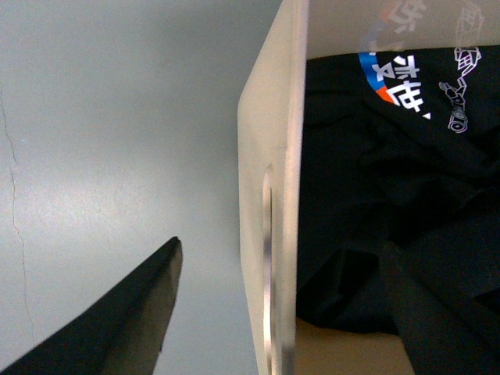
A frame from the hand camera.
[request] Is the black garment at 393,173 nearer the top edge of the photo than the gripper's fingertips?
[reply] Yes.
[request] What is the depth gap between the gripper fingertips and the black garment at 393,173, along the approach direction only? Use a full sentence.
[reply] Depth-wise, along the approach, the black garment at 393,173 lies in front of the fingers by 0.156m.
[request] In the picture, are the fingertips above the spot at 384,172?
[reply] No.
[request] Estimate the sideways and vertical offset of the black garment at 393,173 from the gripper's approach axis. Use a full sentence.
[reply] To line the gripper up with the black garment at 393,173 in its own frame, it should move 0.111m to the right and 0.051m down.
